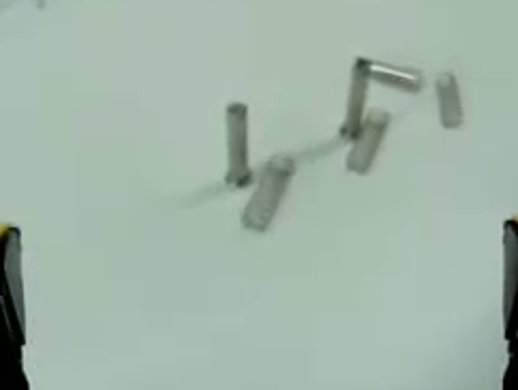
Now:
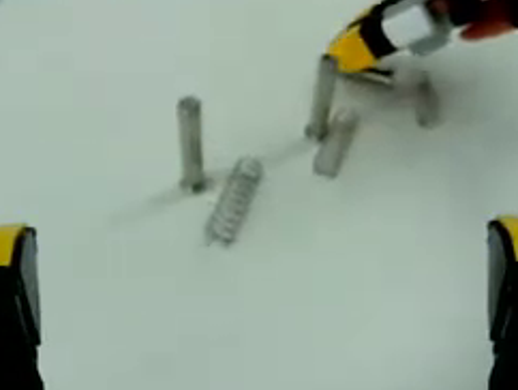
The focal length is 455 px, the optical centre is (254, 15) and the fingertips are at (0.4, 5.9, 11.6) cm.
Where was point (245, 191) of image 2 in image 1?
[278, 186]
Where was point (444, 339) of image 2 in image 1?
[461, 328]
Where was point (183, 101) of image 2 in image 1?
[231, 107]
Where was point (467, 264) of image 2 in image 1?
[486, 262]
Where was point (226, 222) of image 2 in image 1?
[260, 216]
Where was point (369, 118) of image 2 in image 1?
[399, 117]
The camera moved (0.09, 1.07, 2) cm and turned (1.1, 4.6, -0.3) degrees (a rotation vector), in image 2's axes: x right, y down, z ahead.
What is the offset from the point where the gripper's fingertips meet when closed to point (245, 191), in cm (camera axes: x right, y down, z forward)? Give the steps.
In image 1: (278, 186)
Lens distortion: small
Without the rotation = (278, 186) rotated by (-1.1, -4.6, 0.3) degrees = (241, 196)
Shift in y = 196 - 191 = 5 px, too small to triangulate
Depth: about 23.6 cm
Right of the camera: about -0.5 cm
Down from the camera: about 9.6 cm
Offset = (right, down, depth) - fingertips = (-0.5, 9.6, 23.6) - (0.4, 5.9, 11.6) = (-0.9, 3.7, 12.0) cm
Between the fingers? no
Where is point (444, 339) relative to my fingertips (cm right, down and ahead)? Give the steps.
In image 1: (461, 328)
Lens distortion: too large to triangulate
Depth: about 15.3 cm
Right of the camera: about 8.5 cm
Down from the camera: about 14.6 cm
Offset = (right, down, depth) - fingertips = (8.5, 14.6, 15.3) - (0.4, 5.9, 11.6) = (8.1, 8.7, 3.7) cm
Between the fingers? no
